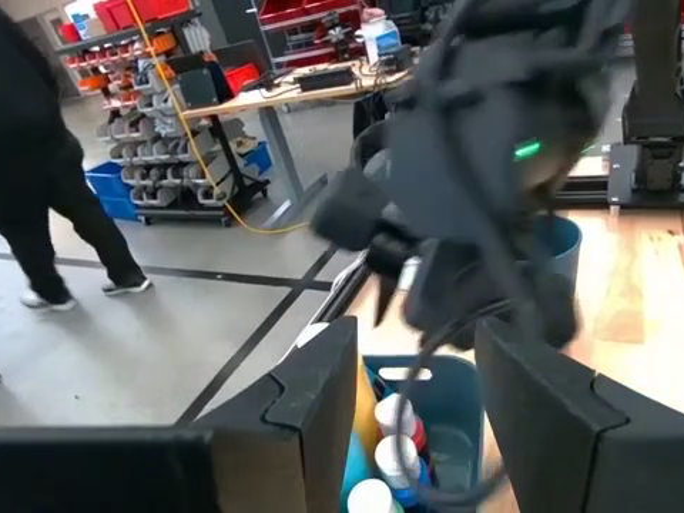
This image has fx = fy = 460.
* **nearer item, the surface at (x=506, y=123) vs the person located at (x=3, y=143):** The surface at (x=506, y=123).
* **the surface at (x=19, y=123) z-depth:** 1.79 m.
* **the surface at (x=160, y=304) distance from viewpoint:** 2.45 m.
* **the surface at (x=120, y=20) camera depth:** 2.56 m.
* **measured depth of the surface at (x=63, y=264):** 3.24 m.
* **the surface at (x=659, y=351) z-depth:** 0.41 m.
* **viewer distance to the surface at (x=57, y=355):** 2.30 m.
